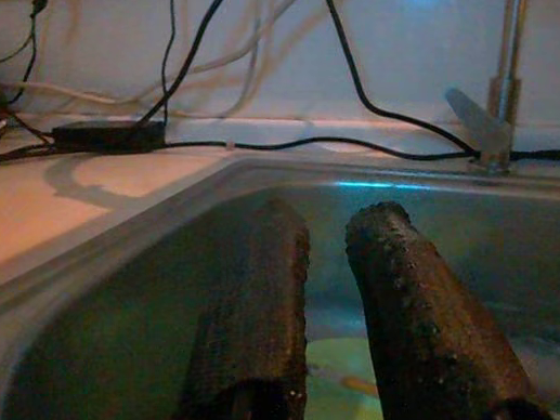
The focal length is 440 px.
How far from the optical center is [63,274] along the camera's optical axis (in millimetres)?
254

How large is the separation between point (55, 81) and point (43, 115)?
0.185 feet

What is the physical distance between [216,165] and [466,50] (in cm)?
28.0

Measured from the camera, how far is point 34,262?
273 mm

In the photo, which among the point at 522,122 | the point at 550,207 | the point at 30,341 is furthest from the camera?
the point at 522,122

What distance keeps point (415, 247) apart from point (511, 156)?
413 millimetres

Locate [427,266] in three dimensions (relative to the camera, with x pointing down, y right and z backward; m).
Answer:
(0.009, 0.024, -0.071)

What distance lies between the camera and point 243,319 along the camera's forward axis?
0.06 m

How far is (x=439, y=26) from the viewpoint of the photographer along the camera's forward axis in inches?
16.36

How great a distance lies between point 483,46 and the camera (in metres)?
0.40

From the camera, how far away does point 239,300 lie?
0.06m

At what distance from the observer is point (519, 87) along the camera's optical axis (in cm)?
37.9

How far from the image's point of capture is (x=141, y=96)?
0.56 metres

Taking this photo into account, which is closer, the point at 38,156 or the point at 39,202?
the point at 39,202

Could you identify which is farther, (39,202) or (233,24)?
(233,24)

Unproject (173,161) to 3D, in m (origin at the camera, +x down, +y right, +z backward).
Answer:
(-0.055, -0.121, -0.498)

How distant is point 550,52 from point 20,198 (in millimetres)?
508

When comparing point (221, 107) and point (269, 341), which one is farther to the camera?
point (221, 107)

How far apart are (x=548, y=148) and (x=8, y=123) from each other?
713mm

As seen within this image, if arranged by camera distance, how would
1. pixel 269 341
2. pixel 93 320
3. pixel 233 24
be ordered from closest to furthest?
pixel 269 341 → pixel 93 320 → pixel 233 24

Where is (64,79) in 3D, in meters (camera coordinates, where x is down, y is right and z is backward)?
(-0.181, -0.298, -0.605)

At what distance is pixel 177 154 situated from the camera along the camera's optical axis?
0.53 meters

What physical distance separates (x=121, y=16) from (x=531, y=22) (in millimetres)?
460
